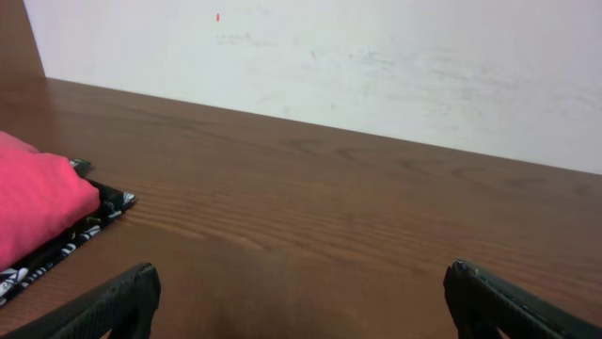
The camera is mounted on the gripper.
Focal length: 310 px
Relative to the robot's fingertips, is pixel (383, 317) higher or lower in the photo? In the photo, pixel (383, 317) appears lower than the robot's fingertips.
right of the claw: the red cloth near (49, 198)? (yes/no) No.
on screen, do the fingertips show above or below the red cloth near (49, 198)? The fingertips appear below the red cloth near (49, 198) in the photo.
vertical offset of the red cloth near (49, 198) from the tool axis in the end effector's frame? It's 5.6 centimetres down.
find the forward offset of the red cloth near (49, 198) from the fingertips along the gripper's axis 13.8 centimetres in the pointing direction.
